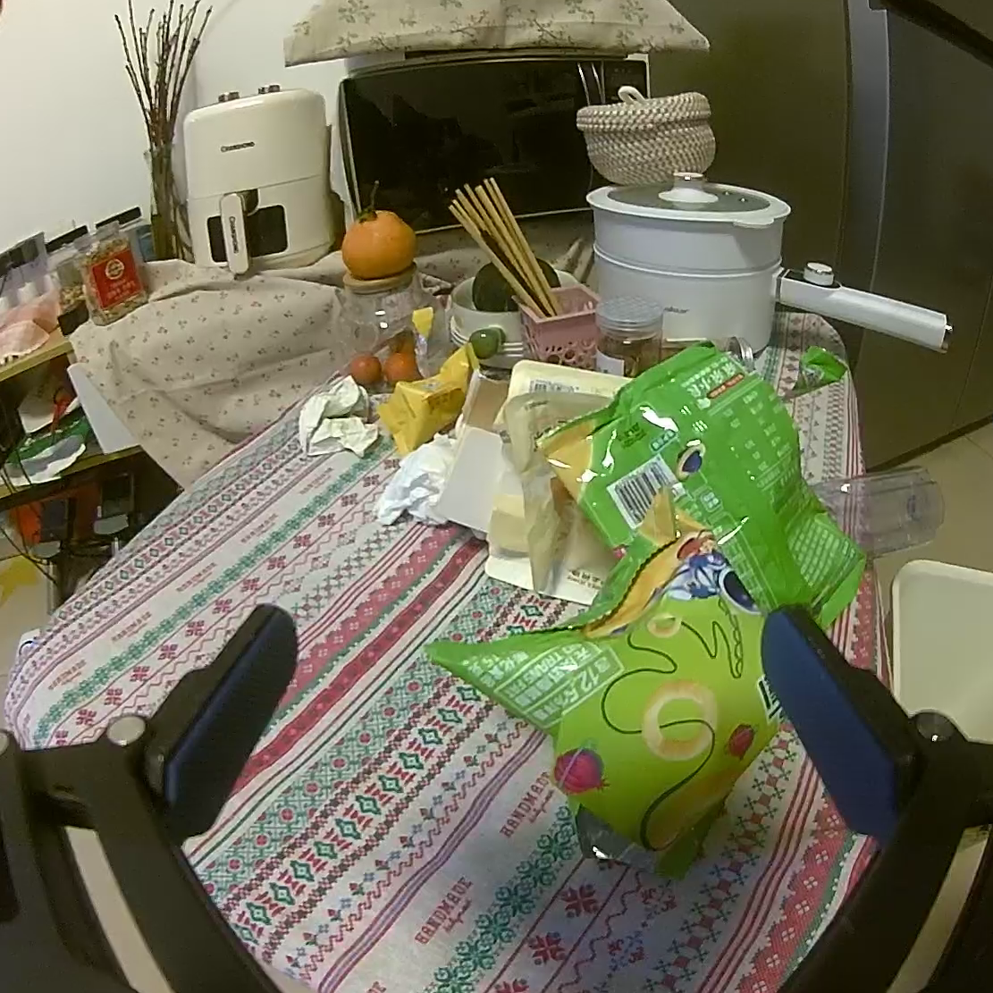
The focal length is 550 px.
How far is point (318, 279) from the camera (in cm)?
73.5
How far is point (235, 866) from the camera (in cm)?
19.0
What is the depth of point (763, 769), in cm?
22.8
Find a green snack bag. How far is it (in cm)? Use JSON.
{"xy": [702, 429], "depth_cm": 26.3}
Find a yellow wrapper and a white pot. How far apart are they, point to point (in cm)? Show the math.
Yellow wrapper: pixel (418, 408), depth ≈ 48.1 cm
White pot: pixel (696, 227), depth ≈ 48.3 cm
Offset across the image ≈ 31.6 cm
Depth offset = 48.3 − 48.1 = 0.2 cm
Distance = √(offset across the image² + depth offset²) = √(31.6² + 0.2²) = 31.6 cm
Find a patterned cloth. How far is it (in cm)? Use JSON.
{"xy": [389, 853], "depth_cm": 21.0}
